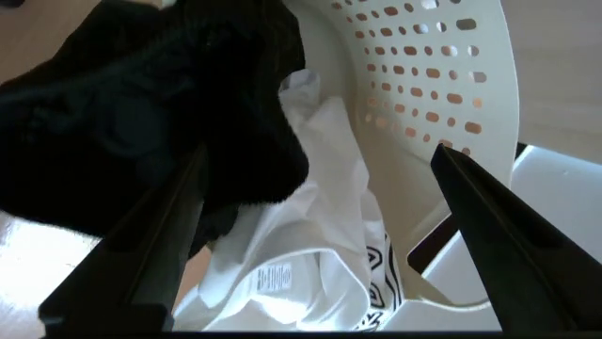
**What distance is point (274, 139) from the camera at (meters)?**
0.197 meters

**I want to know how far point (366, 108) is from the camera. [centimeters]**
57.4 centimeters

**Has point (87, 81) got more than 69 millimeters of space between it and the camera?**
yes

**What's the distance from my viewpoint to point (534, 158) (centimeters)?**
79.0 centimeters

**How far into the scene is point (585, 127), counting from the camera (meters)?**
0.617 meters

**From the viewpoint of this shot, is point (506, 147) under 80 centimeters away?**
yes

